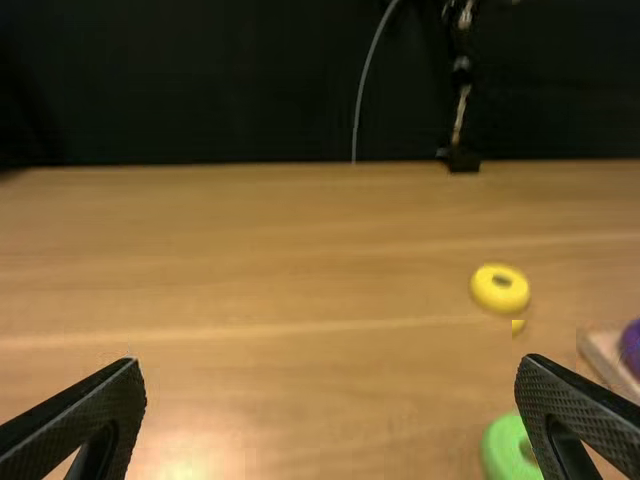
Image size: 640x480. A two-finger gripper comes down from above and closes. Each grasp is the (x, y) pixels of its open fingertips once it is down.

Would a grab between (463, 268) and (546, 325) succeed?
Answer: Yes

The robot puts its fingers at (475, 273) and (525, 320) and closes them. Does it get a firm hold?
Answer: Yes

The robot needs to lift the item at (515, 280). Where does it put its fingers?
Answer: [[457, 281], [541, 309]]

